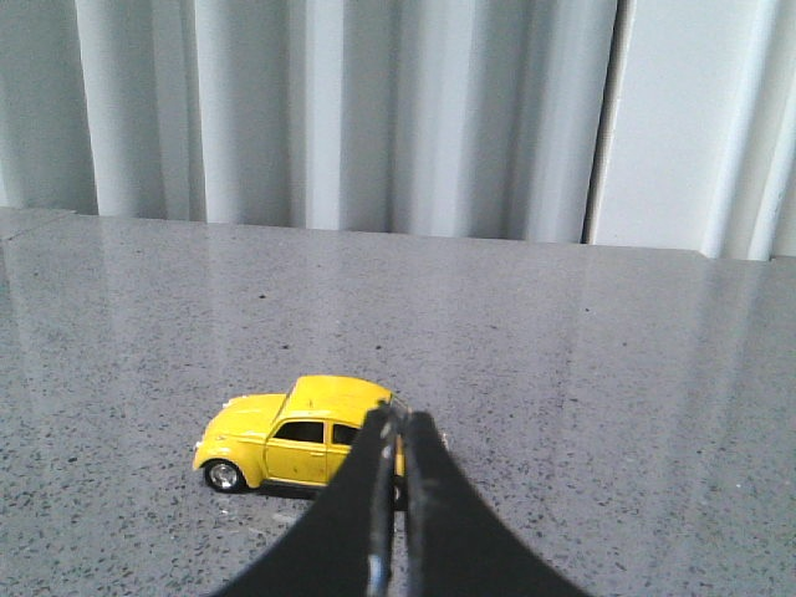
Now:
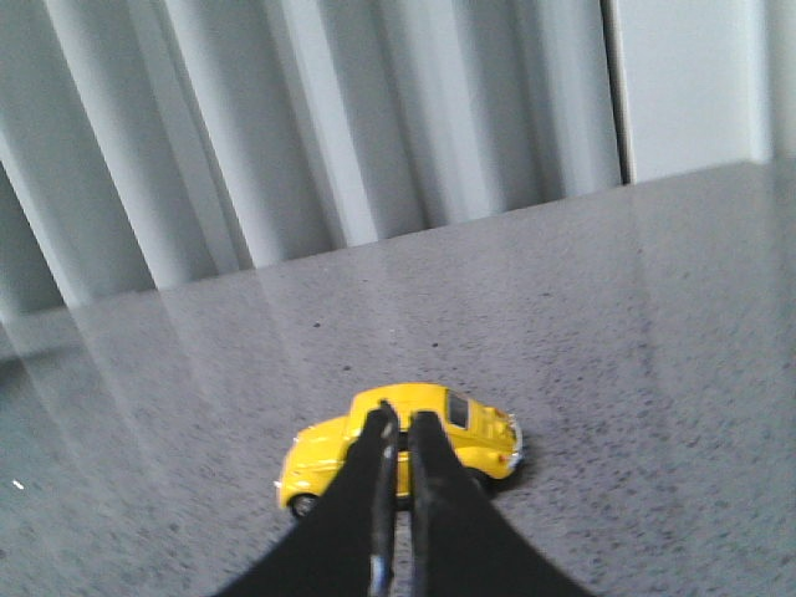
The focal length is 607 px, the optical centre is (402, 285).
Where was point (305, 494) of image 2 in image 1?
[223, 460]
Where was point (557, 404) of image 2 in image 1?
[486, 435]
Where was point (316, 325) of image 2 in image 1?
[261, 296]
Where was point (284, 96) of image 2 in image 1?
[285, 61]
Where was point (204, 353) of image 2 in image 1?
[137, 294]
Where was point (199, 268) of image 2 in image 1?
[149, 206]
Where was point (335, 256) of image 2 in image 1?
[293, 233]
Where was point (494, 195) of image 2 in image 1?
[461, 219]
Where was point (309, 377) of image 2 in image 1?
[244, 346]
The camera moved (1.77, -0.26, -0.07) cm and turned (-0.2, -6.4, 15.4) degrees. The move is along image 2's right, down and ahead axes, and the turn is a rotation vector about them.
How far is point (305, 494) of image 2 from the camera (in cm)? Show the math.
In image 1: (223, 460)
Lens distortion: small
Without the rotation = (223, 460) rotated by (0.2, 6.4, -15.4) degrees = (345, 485)
Shift in x = 345 - 305 = 40 px
Pixels from centre = 345 - 402 = -57 px
Depth = (focal length * move right - pixels from centre * move ahead) / shift = (607 * 1.77 - (-57) * (-0.07)) / 40 = (1074.39 - 3.99) / 40 = 1070.4 / 40 = 26.8 cm
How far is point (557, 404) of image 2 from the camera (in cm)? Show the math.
In image 1: (486, 435)
Lens distortion: small
Without the rotation = (486, 435) rotated by (0.2, 6.4, -15.4) degrees = (593, 399)
Shift in x = 593 - 557 = 36 px
Pixels from centre = 593 - 402 = 191 px
Depth = (focal length * move right - pixels from centre * move ahead) / shift = (607 * 1.77 - 191 * (-0.07)) / 36 = (1074.39 - (-13.37)) / 36 = 1087.76 / 36 = 30.2 cm
